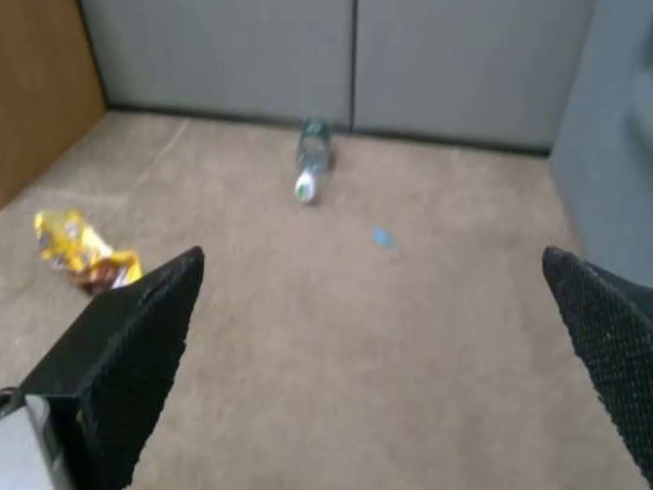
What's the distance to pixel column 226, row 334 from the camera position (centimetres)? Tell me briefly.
Pixel column 226, row 334 lies at roughly 50.2cm from the camera.

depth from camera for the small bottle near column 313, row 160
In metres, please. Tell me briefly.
The small bottle near column 313, row 160 has a depth from the camera of 0.741m.

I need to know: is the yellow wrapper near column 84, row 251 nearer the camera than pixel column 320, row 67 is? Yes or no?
yes

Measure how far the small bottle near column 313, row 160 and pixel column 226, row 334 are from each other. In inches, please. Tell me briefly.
The small bottle near column 313, row 160 and pixel column 226, row 334 are 13.1in apart.

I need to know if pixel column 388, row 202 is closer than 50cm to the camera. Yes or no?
no

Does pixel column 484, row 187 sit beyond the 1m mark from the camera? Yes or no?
no

